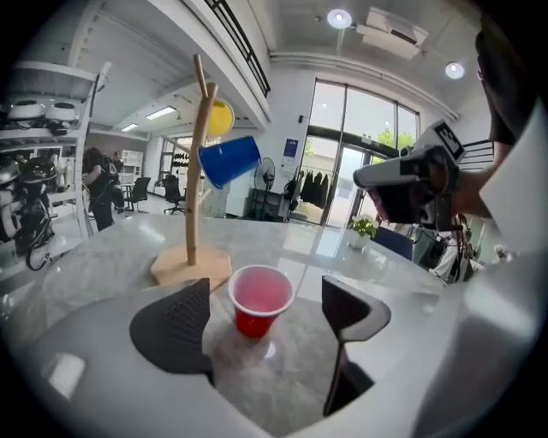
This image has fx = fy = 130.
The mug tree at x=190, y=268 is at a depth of 8 in.
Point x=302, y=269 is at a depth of 12 in.
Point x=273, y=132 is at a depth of 121 in.
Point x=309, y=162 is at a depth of 128 in.
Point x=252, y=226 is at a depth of 21 in.
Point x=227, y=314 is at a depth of 6 in.
